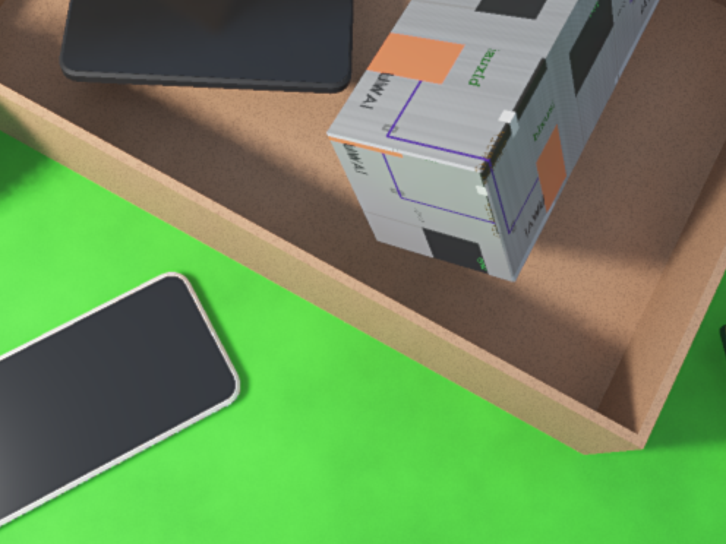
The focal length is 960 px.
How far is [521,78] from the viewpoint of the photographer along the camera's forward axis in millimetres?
366

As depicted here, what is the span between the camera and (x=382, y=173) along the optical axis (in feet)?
1.26

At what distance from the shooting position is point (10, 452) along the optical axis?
443 millimetres

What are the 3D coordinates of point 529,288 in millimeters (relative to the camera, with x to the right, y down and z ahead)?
(83, 8, 491)

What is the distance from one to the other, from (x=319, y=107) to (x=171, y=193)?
0.12 metres

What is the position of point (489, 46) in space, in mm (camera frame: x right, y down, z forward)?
(50, -89, 379)

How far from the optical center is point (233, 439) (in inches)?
18.22

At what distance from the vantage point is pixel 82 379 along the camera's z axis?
0.45m

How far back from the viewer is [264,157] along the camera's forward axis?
49.2cm

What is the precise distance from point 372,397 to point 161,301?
11.4 centimetres

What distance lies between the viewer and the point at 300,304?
48.1cm

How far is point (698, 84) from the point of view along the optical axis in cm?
52.6

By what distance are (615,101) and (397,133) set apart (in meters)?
0.20

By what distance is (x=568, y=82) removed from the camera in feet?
1.30

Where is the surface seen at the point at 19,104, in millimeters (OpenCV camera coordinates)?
(-152, -74, 411)
